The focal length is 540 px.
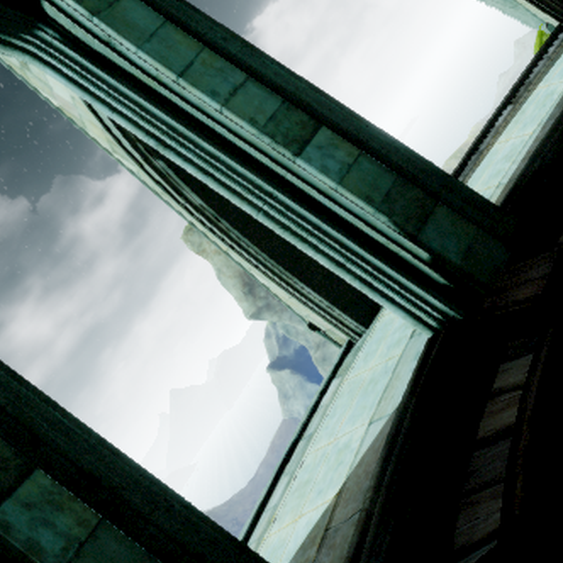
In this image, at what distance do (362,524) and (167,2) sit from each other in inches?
181

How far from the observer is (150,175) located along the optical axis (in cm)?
722

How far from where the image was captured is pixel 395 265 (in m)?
4.73

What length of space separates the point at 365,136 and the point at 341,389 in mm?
3676

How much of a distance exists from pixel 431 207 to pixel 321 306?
12.4ft

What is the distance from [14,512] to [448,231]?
11.4 ft

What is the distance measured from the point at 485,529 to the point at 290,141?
307 centimetres

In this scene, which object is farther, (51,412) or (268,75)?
(268,75)

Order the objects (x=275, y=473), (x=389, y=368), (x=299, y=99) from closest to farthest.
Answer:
(x=299, y=99) → (x=389, y=368) → (x=275, y=473)

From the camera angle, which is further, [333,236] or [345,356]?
[345,356]

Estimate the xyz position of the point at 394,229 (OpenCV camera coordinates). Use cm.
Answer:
(95, -45, 453)

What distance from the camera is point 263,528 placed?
6848mm

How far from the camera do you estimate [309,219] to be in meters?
4.79

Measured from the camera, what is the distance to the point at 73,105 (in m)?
6.83

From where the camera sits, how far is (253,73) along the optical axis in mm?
4737

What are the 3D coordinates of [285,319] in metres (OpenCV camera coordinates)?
(0.44, 3.08, 50.03)

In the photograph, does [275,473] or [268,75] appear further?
[275,473]

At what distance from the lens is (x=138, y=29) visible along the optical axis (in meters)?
4.47

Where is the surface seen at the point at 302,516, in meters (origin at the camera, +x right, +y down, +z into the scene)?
(0.21, 2.15, 5.61)

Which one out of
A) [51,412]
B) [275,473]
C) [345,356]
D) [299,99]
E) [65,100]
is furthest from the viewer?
[345,356]

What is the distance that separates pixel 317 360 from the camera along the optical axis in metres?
46.3

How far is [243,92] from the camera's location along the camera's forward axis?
14.8 ft

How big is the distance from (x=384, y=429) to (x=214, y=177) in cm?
260
